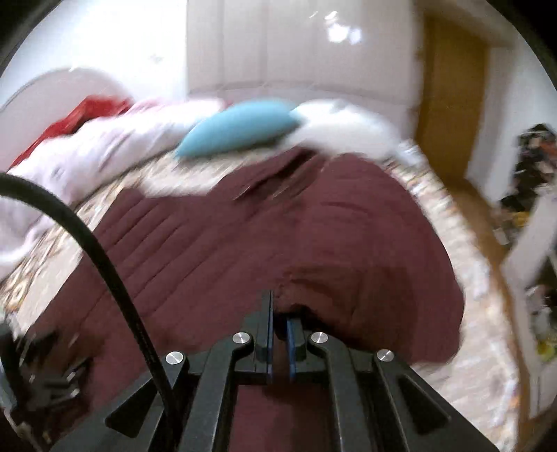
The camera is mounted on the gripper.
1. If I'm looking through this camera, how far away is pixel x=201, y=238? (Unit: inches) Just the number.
12
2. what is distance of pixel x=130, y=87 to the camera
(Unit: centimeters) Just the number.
104
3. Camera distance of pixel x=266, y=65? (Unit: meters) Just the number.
1.40
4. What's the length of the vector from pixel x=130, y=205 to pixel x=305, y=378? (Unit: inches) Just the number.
15
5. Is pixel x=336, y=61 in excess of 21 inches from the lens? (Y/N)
Y
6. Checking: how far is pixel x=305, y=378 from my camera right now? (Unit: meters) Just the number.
0.06
